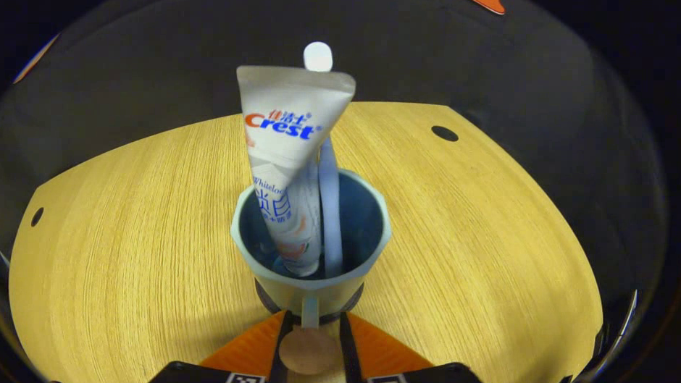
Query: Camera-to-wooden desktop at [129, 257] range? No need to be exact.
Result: It's about 0.18 metres away.
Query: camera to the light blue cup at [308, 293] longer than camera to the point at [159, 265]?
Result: Nope
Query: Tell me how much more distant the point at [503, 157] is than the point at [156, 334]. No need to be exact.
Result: By about 0.30 metres.
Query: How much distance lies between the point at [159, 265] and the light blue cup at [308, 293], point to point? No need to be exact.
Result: approx 0.20 metres
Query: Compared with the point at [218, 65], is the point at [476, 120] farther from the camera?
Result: Yep
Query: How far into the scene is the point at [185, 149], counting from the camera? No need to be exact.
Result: Roughly 0.33 metres.
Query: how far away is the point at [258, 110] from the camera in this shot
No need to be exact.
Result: Close to 0.08 metres.
